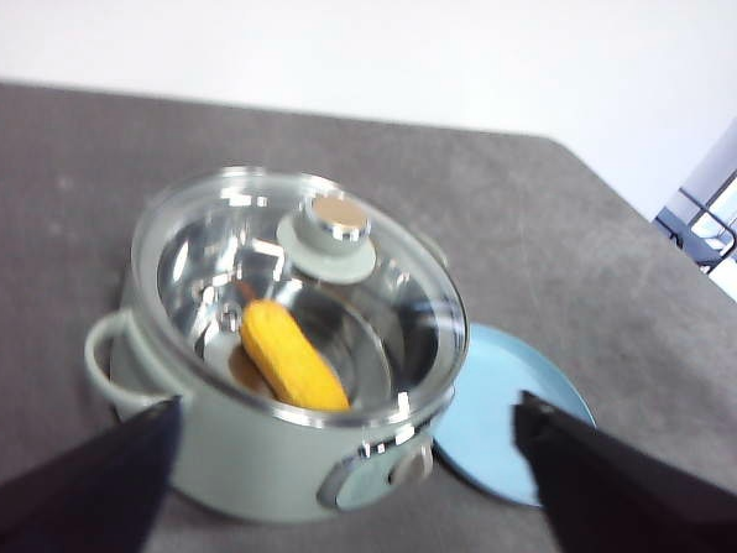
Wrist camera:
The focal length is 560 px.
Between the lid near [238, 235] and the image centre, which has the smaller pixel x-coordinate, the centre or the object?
the object
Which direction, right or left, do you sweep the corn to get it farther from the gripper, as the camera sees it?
left
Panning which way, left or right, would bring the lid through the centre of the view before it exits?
left
